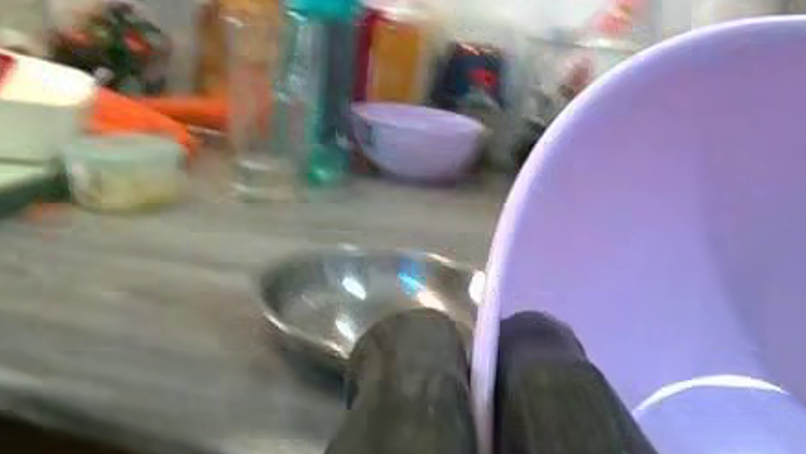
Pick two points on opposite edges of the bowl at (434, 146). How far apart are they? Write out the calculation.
Physical span ≈ 13.3 cm
Endpoints: (355, 136), (481, 152)
Apparent span = √((481 − 355)² + (152 − 136)²) = 127 px
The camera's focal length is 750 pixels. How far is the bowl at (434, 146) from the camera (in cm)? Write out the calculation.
Distance from the camera = focal length × physical span / apparent span = 750 × 13.3 / 127 = 78.5 cm
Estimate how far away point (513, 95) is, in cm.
87.0
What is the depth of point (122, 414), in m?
0.33
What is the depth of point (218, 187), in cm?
66.8
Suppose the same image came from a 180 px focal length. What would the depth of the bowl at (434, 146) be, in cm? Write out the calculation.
Distance from the camera = focal length × physical span / apparent span = 180 × 13.3 / 127 = 18.9 cm
